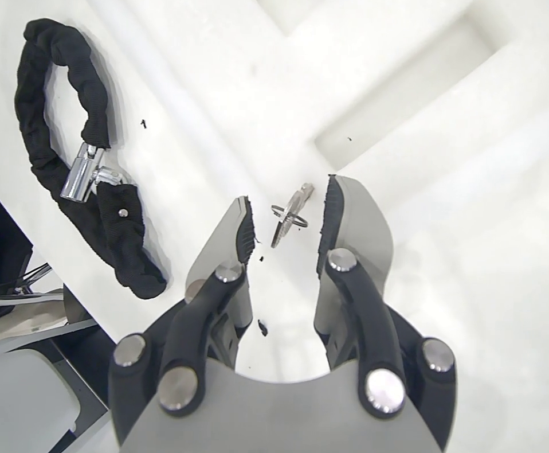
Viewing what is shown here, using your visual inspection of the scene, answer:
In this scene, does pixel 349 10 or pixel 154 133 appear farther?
pixel 154 133

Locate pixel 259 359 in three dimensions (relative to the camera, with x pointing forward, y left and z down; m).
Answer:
(0.263, 0.014, 0.123)

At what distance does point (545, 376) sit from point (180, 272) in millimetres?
292

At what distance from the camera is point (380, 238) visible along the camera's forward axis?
9.2 cm

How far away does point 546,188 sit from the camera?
13.1 centimetres

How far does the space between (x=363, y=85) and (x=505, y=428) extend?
0.259 metres

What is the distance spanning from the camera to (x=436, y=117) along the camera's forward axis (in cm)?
11.9

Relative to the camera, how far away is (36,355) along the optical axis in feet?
1.456

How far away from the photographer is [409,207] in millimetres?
135

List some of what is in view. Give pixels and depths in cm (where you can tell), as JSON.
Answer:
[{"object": "lock", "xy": [79, 178], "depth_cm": 22.6}, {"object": "key", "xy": [290, 214]}]

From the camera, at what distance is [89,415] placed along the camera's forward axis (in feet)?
1.601

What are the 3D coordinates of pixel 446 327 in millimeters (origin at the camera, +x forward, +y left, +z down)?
(181, -116, 70)

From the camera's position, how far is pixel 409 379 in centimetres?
6.9

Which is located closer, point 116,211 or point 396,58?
point 396,58

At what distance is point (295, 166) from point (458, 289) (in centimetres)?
13.2

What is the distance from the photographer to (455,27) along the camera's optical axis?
0.352ft

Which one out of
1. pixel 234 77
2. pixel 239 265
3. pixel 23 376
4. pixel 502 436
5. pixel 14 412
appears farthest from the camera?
pixel 23 376
